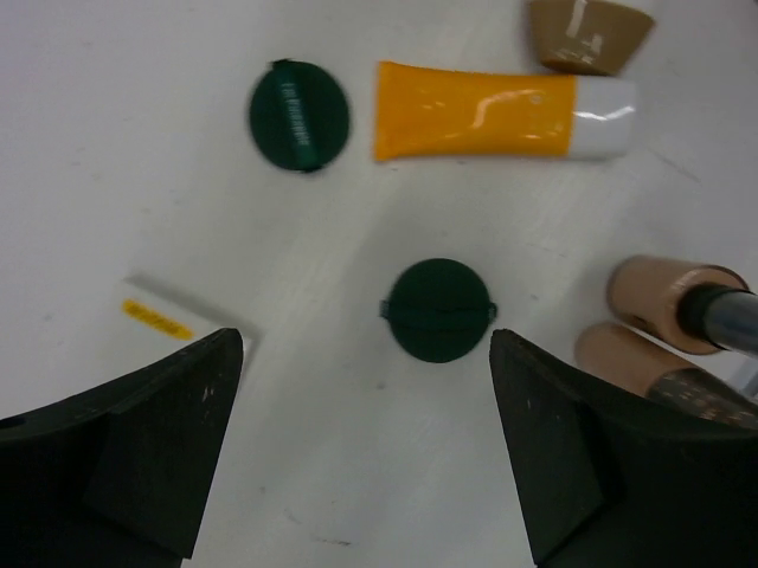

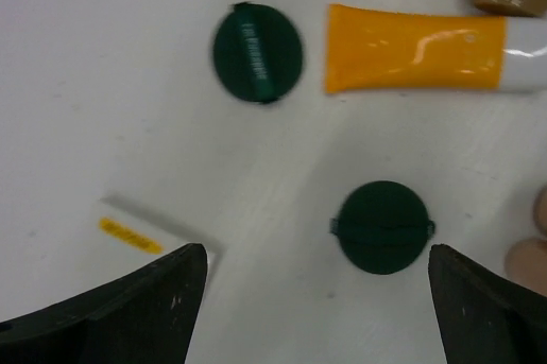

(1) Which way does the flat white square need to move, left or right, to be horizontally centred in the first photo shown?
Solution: right
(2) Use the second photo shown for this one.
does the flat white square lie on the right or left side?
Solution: left
